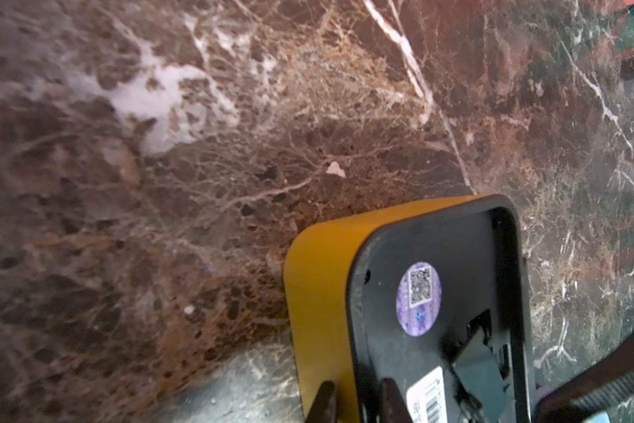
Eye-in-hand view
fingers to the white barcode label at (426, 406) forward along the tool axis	0.8 cm
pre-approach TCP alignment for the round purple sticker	right by 2.1 cm / up by 1.6 cm
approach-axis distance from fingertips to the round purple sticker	2.1 cm
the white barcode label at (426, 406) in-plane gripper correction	right by 2.5 cm / down by 1.7 cm
